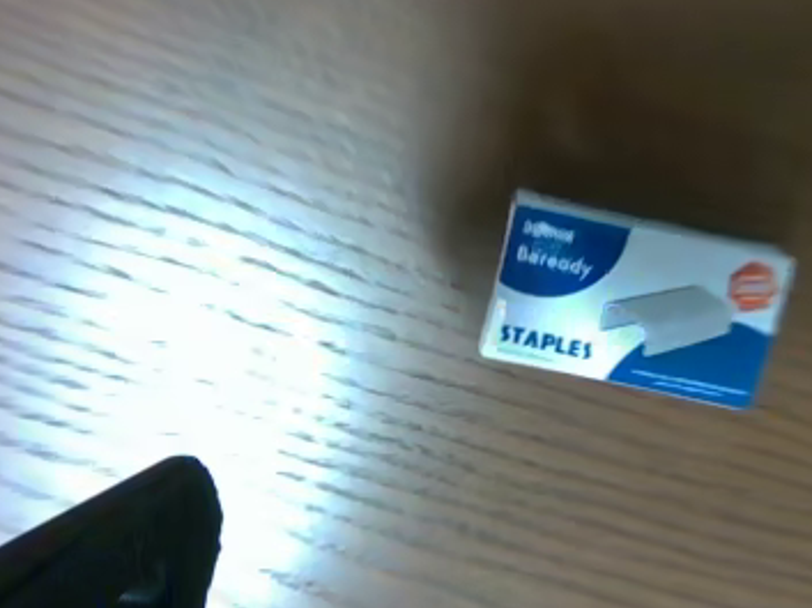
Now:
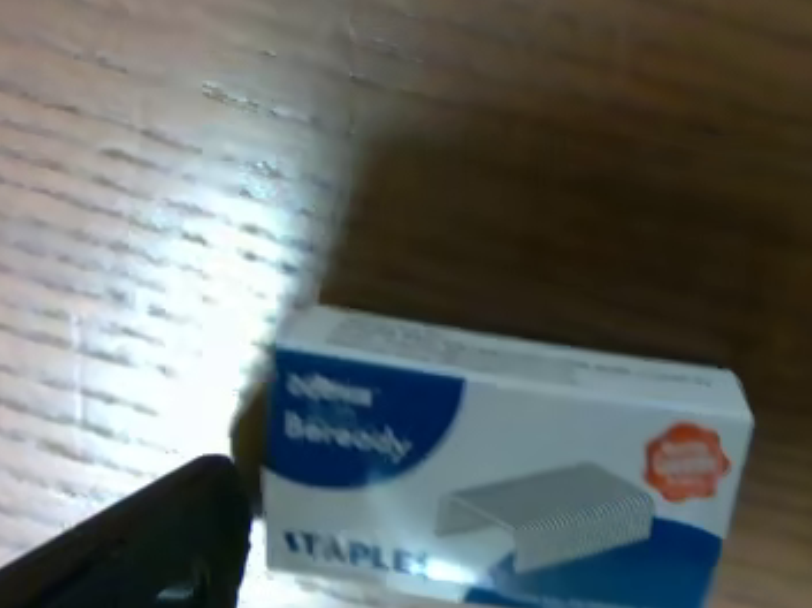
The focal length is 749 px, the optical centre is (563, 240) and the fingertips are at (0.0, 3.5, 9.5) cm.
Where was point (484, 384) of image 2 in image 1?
[640, 233]
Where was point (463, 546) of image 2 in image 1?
[614, 338]
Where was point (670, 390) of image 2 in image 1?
[743, 246]
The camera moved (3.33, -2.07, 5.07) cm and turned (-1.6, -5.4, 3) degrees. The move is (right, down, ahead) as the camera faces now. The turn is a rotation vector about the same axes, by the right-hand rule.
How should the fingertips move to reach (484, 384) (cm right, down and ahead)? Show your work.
Same point in image 1: (640, 233)
Lens distortion: small
Without the rotation = (640, 233) rotated by (1.6, 5.4, -3) degrees = (711, 206)
Shift in x = 711 - 484 = 227 px
Pixels from centre = 711 - 563 = 148 px
Depth = (focal length * move right - pixels from centre * move ahead) / shift = (749 * 3.33 - 148 * 5.07) / 227 = (2494.17 - 750.36) / 227 = 1743.81 / 227 = 7.7 cm
Right of the camera = (x - centre x) * depth / focal length = (484 - 563) * 7.7 / 749 = -0.8 cm
Down from the camera = (y - centre y) * depth / focal length = (384 - 240) * 7.7 / 749 = 1.5 cm
Offset = (right, down, depth) - fingertips = (-0.8, 1.5, 7.7) - (0.0, 3.5, 9.5) = (-0.8, -2.0, -1.8) cm
Is that point where the fingertips would close? no
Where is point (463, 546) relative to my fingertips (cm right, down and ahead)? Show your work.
Same point in image 1: (614, 338)
Lens distortion: small
Without the rotation = (614, 338) rotated by (1.6, 5.4, -3) degrees = (690, 313)
Shift in y = 313 - 546 = -233 px
Pixels from centre = 313 - 240 = 73 px
Depth = (focal length * move down - pixels from centre * move ahead) / shift = (749 * (-2.07) - 73 * 5.07) / (-233) = (-1550.43 - 370.11) / (-233) = -1920.54 / (-233) = 8.2 cm
Right of the camera = (x - centre x) * depth / focal length = (463 - 563) * 8.2 / 749 = -1.1 cm
Down from the camera = (y - centre y) * depth / focal length = (546 - 240) * 8.2 / 749 = 3.4 cm
Offset = (right, down, depth) - fingertips = (-1.1, 3.4, 8.2) - (0.0, 3.5, 9.5) = (-1.1, -0.1, -1.3) cm
Is that point where the fingertips would close? yes
